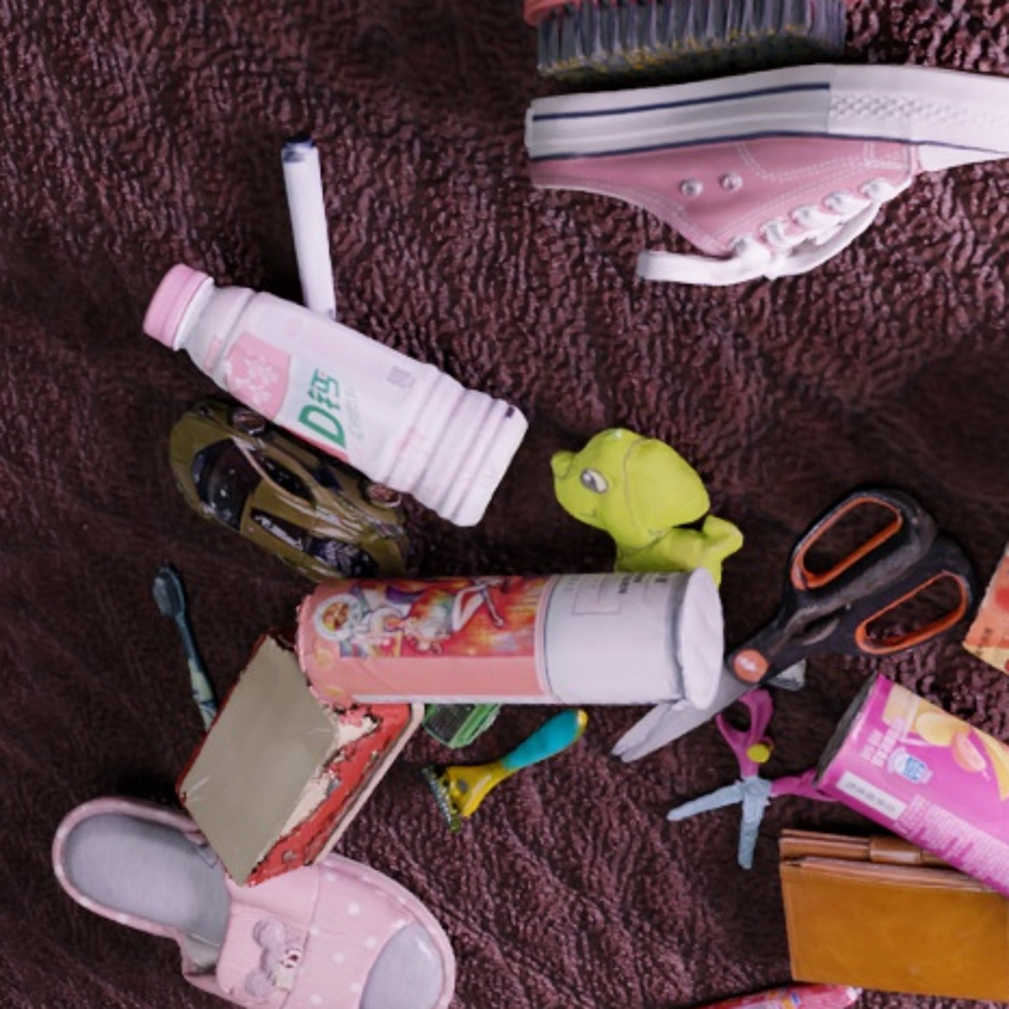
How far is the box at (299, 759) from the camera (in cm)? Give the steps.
Opposite edges: (342, 704), (238, 884)
True size ≈ 12.1 cm
Size in pixels = √((342 - 238)² + (884 - 704)²) = 208 px
Focal length ≈ 1990 px
Distance from the camera = focal length × true size / size in pixels = 1990 × 12.1 / 208 = 115.8 cm
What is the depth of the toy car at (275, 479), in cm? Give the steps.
Opposite edges: (171, 430), (410, 570)
True size ≈ 15.4 cm
Size in pixels = √((410 - 171)² + (570 - 430)²) = 277 px
Distance from the camera = focal length × true size / size in pixels = 1990 × 15.4 / 277 = 110.6 cm
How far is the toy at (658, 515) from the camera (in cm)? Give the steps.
Opposite edges: (590, 439), (717, 584)
True size ≈ 9.9 cm
Size in pixels = √((717 - 590)² + (584 - 439)²) = 193 px
Distance from the camera = focal length × true size / size in pixels = 1990 × 9.9 / 193 = 102.1 cm
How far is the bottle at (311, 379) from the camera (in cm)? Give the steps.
Opposite edges: (152, 298), (504, 476)
True size ≈ 20.2 cm
Size in pixels = √((504 - 152)² + (476 - 298)²) = 394 px
Distance from the camera = focal length × true size / size in pixels = 1990 × 20.2 / 394 = 102.0 cm
